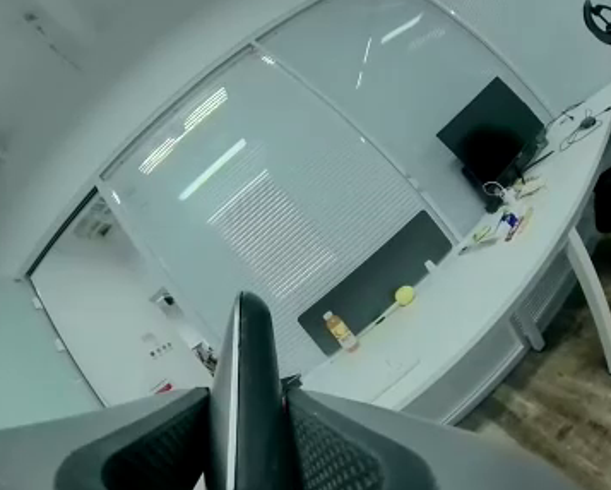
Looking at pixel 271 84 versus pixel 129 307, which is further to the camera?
pixel 129 307

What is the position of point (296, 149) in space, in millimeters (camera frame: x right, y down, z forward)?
(-32, -449, 1206)

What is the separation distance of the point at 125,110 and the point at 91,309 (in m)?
1.578

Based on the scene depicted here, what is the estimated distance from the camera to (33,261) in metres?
1.071

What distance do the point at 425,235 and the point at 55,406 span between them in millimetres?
1978

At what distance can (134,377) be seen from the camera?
63.06 inches

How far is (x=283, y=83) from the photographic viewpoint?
1257 mm

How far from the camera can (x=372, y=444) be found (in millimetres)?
67

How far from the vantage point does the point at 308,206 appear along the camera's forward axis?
1.172m

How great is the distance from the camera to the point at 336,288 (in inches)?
43.81

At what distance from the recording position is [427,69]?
1276 millimetres

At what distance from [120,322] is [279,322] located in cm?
169.3

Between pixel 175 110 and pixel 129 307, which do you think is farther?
pixel 129 307

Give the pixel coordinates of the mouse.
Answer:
(249, 436)

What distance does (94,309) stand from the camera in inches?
65.36

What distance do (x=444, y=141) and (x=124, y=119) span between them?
5.561 ft

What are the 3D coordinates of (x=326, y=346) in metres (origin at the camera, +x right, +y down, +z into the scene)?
(0.099, 0.440, 1.087)

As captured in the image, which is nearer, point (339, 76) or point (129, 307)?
point (339, 76)
